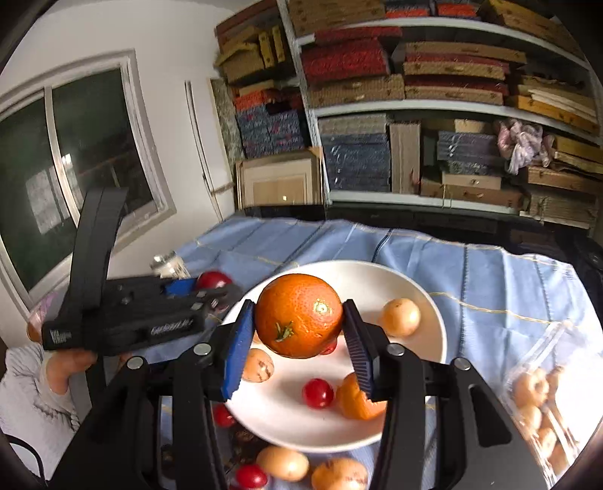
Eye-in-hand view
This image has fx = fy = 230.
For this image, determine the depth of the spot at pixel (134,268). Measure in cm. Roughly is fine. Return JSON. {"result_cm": 107}
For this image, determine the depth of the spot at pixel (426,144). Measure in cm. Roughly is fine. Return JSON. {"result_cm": 104}
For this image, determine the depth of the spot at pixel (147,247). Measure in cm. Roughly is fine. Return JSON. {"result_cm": 115}
